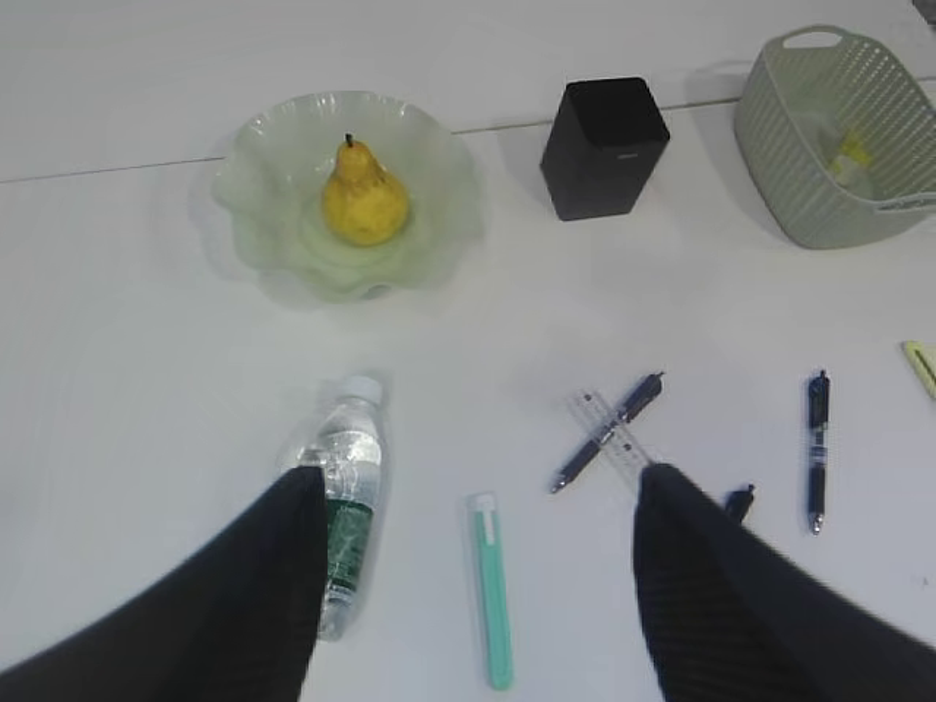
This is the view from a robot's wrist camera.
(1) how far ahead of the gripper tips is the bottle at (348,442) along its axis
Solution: Approx. 34.0 centimeters.
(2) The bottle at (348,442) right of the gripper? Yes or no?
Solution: No.
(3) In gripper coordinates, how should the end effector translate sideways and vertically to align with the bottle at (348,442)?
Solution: Left: 8.9 centimeters / down: 18.4 centimeters.
